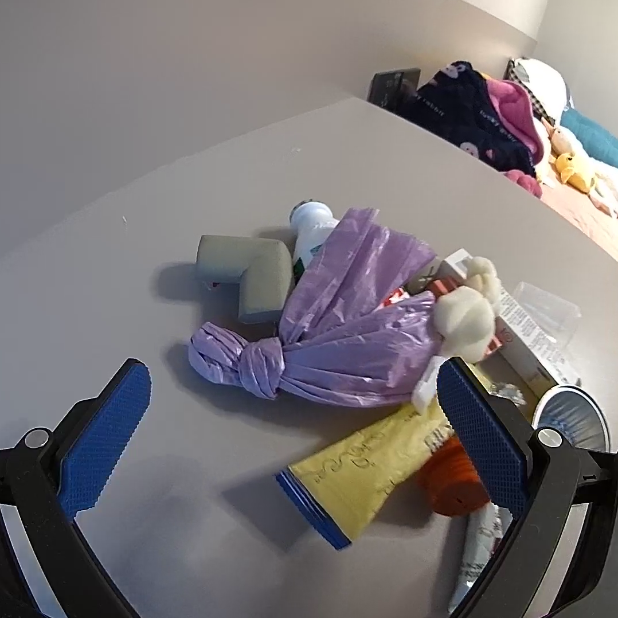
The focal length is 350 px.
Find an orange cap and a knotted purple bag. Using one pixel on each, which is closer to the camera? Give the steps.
Orange cap: at (448, 477), depth ≈ 13.6 cm
Knotted purple bag: at (346, 351), depth ≈ 17.3 cm
Comparison: 13.6 < 17.3
Closer to the camera: orange cap
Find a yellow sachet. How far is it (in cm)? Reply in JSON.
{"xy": [352, 474], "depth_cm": 14.0}
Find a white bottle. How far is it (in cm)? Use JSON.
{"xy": [311, 218], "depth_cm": 24.5}
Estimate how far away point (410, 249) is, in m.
0.191
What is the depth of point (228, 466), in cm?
16.2
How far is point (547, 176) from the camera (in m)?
1.093
